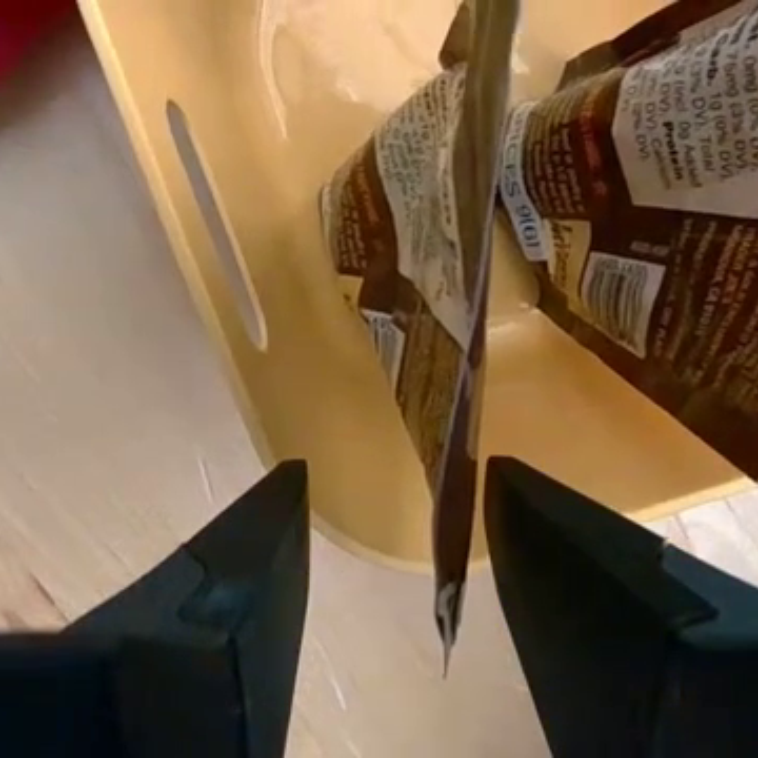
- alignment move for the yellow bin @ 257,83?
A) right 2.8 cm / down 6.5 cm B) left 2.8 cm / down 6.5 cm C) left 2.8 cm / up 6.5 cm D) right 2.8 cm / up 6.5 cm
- C)
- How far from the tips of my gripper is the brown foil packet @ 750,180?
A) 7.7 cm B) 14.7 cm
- A)
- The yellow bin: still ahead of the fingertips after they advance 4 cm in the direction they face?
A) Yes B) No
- A)
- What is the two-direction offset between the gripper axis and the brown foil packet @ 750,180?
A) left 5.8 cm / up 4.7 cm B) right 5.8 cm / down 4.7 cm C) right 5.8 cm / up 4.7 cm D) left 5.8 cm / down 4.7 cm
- C)
